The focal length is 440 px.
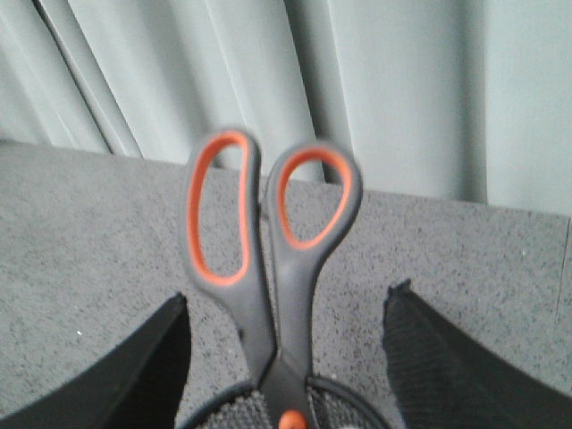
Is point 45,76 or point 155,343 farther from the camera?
point 45,76

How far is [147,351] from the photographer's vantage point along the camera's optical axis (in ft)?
0.274

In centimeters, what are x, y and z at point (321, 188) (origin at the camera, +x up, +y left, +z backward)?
(1.7, -3.2, -44.0)

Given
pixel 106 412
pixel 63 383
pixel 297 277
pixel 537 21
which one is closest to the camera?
pixel 106 412

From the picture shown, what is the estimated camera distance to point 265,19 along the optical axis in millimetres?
371

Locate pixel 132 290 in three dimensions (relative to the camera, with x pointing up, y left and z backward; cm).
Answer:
(-7.2, 13.3, -37.4)

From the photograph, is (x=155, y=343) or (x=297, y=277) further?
(x=297, y=277)

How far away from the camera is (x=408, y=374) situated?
0.097 meters

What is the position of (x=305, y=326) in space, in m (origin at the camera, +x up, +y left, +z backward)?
(-0.044, -0.006, -0.159)

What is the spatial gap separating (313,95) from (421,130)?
0.111 m

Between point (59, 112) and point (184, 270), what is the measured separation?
15.02 inches

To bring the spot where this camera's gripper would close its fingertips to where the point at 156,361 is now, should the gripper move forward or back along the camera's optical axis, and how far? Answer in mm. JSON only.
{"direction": "back", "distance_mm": 32}

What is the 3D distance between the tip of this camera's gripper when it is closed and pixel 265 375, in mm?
53

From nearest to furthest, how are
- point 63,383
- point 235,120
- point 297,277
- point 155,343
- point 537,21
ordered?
point 155,343, point 297,277, point 537,21, point 63,383, point 235,120

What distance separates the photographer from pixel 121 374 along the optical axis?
0.076m

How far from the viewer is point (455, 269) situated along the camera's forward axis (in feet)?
1.042

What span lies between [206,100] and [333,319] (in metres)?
0.307

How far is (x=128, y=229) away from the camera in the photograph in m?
0.455

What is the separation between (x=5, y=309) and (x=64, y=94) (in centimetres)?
31.8

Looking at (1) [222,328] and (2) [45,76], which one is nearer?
(1) [222,328]

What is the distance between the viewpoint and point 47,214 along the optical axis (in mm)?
518

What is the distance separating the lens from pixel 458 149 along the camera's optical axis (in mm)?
380

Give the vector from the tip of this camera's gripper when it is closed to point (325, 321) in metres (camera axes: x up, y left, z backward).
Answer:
(-0.049, -0.025, -0.187)

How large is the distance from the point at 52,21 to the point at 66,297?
0.319m

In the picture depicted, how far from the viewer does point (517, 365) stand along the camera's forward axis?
25.1cm

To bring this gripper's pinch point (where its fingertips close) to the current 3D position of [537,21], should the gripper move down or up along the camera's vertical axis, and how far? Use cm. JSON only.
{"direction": "up", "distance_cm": 14.8}

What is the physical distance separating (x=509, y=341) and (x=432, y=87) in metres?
0.195
